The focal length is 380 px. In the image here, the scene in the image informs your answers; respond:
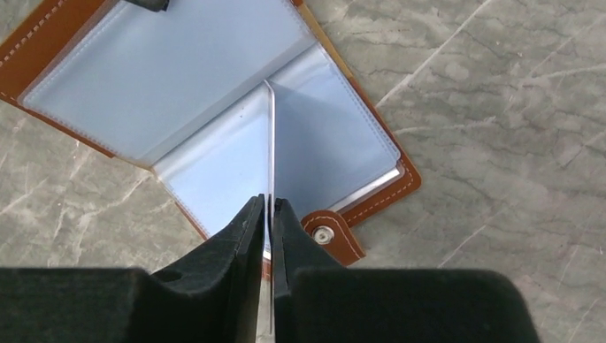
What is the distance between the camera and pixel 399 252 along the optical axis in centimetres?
19.1

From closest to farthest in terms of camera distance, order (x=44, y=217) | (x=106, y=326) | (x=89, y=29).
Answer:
(x=106, y=326) → (x=89, y=29) → (x=44, y=217)

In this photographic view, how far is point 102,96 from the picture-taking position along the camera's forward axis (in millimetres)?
135

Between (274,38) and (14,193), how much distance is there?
16.9cm

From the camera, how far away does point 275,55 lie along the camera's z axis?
0.485 feet

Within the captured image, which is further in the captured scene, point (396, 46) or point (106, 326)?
point (396, 46)

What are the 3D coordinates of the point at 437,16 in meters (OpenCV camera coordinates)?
(0.056, -0.065, 0.160)

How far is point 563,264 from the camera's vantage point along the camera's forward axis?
0.611 feet

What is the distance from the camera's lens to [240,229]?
10.7 centimetres

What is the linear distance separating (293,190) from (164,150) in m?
0.06

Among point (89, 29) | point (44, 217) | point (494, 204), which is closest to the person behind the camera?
point (89, 29)

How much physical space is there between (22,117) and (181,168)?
3.63 inches

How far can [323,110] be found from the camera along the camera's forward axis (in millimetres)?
163

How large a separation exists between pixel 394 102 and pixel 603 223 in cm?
10.9

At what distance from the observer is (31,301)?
0.03 metres

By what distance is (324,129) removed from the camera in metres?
0.17

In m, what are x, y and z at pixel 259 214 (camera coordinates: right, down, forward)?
(-0.014, 0.014, 0.127)

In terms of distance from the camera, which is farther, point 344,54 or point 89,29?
point 344,54

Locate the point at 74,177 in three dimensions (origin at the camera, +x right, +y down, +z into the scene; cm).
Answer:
(-11.9, 0.3, 19.4)

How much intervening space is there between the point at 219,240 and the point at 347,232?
0.08 meters

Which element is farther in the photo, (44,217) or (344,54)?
(44,217)

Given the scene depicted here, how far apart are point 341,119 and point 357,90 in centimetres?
1.5

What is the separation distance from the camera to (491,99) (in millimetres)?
168
